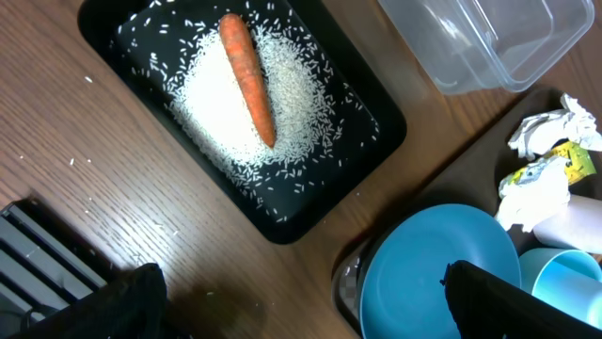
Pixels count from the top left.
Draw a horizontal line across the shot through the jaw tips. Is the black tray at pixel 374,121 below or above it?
Above
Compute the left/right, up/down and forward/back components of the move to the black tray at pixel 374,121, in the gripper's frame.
Right by 8.0cm, down by 2.9cm, forward by 26.2cm
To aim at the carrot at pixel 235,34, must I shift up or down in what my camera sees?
Up
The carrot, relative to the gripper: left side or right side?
Left
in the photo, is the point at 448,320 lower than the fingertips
Yes
